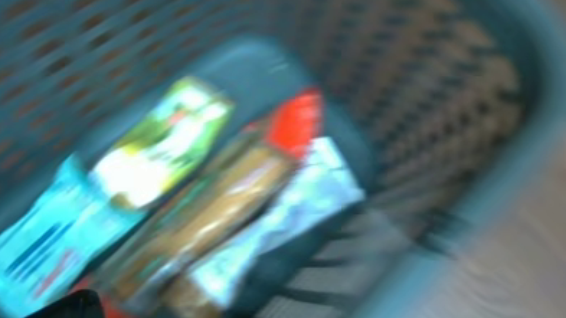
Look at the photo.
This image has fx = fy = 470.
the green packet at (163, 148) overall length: 13.6 centimetres.
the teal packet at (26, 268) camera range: 37.8 centimetres.
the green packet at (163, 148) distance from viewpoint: 43.2 centimetres.
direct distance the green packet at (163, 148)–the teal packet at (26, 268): 14.5 centimetres.
